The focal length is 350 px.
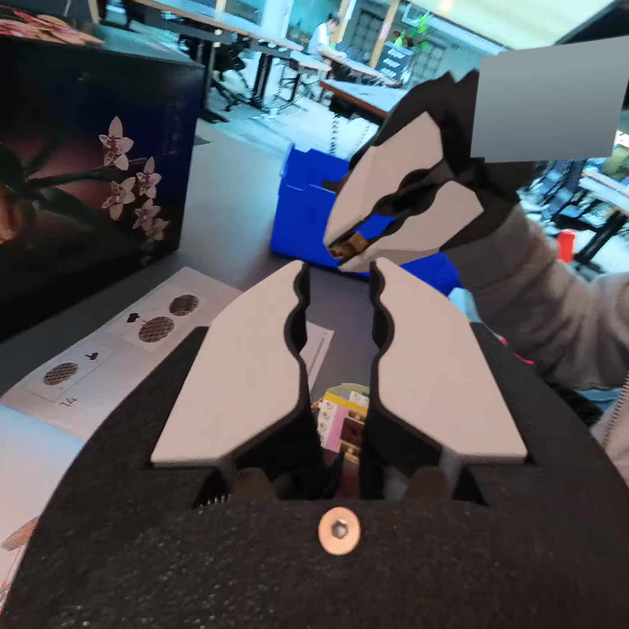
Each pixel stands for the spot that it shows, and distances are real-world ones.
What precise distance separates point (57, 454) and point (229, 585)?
0.22 metres

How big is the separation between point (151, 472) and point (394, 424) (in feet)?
0.15

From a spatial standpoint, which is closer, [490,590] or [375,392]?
[490,590]

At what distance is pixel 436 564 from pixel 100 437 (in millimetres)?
63

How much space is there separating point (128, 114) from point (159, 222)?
113mm

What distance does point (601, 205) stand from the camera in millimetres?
3183

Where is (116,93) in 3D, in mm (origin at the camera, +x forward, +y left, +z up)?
(232, 130, 148)

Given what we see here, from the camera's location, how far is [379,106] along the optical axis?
159.9cm

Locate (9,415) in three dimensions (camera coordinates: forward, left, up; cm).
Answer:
(22.2, 17.4, -5.6)

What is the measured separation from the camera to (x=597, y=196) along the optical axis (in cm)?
278.2

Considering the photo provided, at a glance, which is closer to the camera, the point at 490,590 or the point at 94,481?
the point at 490,590

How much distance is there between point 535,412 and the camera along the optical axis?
6.9 centimetres

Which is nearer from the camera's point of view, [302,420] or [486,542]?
[486,542]

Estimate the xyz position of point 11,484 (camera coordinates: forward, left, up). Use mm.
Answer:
(200, 153, -85)

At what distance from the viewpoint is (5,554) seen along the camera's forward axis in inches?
7.26

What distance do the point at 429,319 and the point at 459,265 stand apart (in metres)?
0.26

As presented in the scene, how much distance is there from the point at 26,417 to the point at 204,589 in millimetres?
240

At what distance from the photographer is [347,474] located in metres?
0.20

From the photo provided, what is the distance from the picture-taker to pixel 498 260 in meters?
0.30

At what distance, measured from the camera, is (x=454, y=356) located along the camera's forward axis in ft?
0.27

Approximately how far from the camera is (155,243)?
36.1cm
